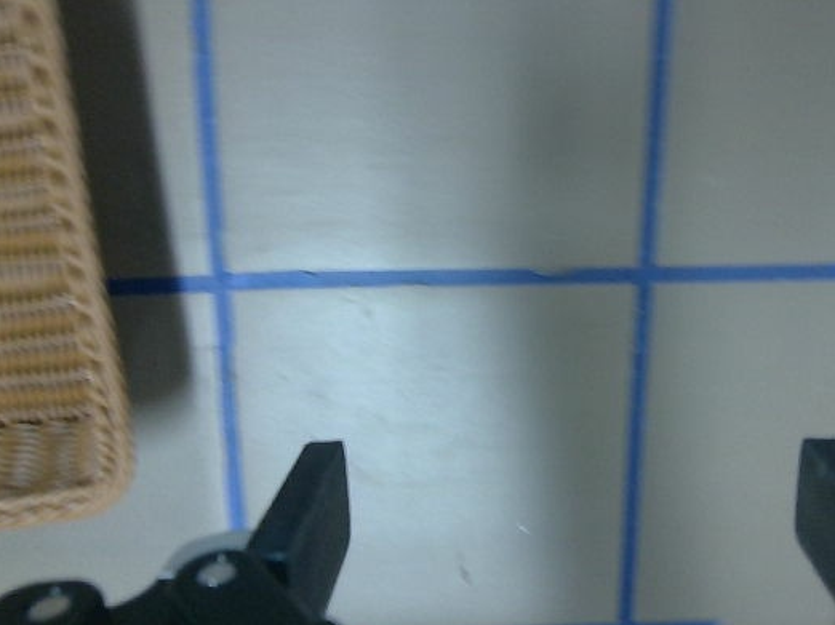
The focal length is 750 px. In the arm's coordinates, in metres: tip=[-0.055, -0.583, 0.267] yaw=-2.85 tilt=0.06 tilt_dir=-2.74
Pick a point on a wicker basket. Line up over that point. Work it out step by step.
Wicker basket: at (61, 435)
Spot straight below the gripper: (518, 251)
Error right in the picture ≈ -0.255 m
Error up in the picture ≈ -0.092 m
Picture right, in the arm's axes = (cos(yaw), sin(yaw)) = (cos(-2.85), sin(-2.85)) = (-0.958, -0.287)
Picture up, in the arm's axes = (-sin(yaw), cos(yaw)) = (0.287, -0.958)
Move = error right × picture right + error up × picture up = -0.255 × (-0.958, -0.287) + (-0.092) × (0.287, -0.958) = (0.218, 0.161) m
Goal = tip + move = (-0.055, -0.583) + (0.218, 0.161) = (0.163, -0.422) m
Distance to move = √(0.218² + 0.161²) = 0.271 m
Lined up already (within 0.02 m)? 0.271 ≥ 0.02, so no
